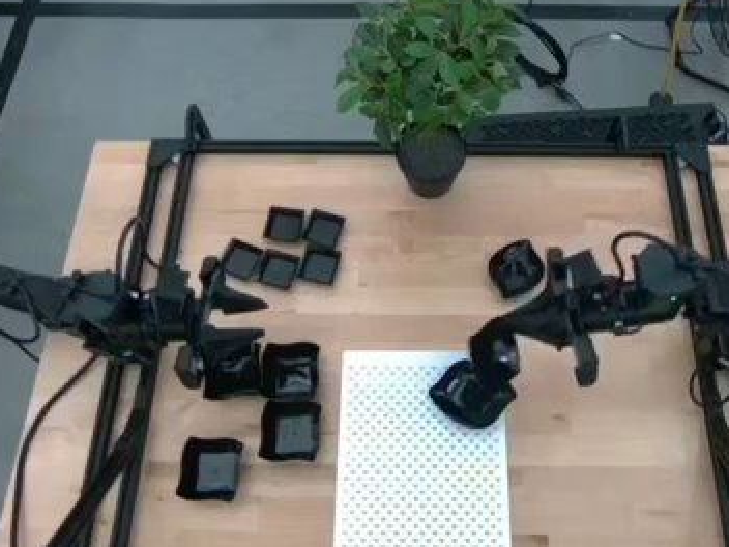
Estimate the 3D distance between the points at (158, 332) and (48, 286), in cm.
16.8
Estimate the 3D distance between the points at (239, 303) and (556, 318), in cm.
41.8
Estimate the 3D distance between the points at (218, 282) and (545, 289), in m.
0.426
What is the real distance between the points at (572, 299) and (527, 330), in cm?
7.3
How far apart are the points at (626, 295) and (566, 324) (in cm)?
7.8
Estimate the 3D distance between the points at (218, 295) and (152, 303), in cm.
8.3
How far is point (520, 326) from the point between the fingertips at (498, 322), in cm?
2.7
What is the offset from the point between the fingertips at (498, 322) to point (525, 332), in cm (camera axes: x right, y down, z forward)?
3.2, 1.2, -0.1
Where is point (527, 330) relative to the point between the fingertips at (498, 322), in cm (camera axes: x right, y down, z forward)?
3.4, 0.9, -0.5
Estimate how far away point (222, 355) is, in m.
0.855
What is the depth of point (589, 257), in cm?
73.2
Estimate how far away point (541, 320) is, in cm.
76.4
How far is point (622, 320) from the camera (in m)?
0.763
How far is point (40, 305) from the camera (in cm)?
85.9
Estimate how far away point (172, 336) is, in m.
0.847
